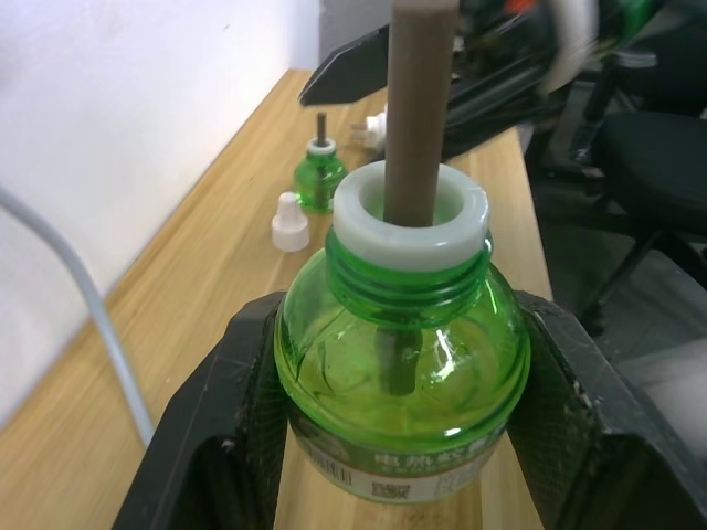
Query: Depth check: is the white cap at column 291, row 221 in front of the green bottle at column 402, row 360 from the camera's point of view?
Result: No.
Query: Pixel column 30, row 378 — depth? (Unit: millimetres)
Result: The depth is 221 millimetres.
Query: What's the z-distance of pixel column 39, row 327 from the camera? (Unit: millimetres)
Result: 220 millimetres or so.
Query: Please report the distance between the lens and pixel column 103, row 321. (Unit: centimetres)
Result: About 22.8 centimetres from the camera.
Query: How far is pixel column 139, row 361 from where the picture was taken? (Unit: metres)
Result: Estimated at 0.235 metres.
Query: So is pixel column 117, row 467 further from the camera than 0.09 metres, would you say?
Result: Yes.
